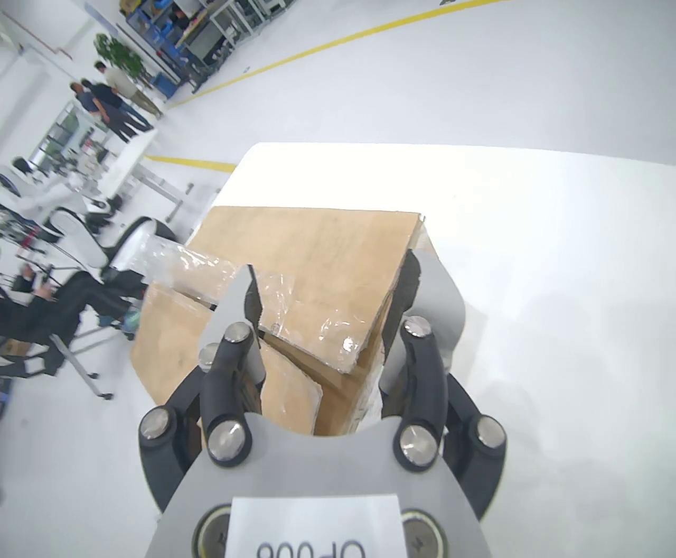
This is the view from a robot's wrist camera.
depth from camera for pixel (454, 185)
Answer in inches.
13.5 inches
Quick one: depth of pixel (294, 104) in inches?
82.0 inches
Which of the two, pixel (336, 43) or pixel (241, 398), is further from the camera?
pixel (336, 43)
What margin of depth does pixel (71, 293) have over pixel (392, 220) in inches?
54.8 inches
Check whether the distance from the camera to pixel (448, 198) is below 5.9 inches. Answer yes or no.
no
